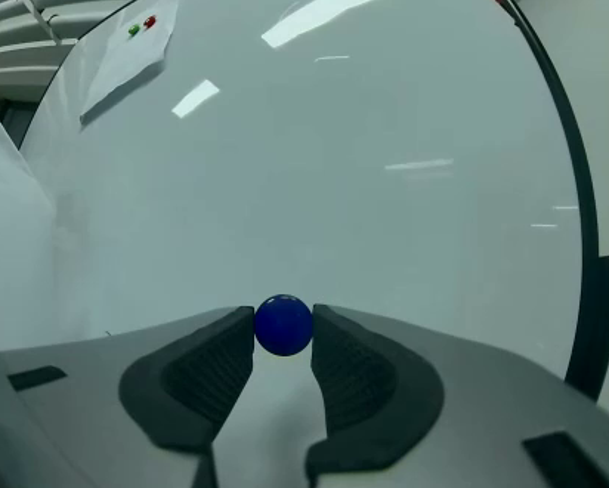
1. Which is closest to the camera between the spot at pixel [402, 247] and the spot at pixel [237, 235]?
The spot at pixel [402, 247].
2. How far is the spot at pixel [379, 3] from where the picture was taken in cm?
About 14.6 cm.
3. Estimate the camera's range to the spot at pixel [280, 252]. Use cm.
About 15.0 cm.
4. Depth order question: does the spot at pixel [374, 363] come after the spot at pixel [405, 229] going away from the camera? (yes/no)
No.
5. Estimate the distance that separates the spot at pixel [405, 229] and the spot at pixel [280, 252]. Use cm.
About 8.2 cm.
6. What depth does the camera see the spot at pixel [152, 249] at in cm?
About 17.3 cm.
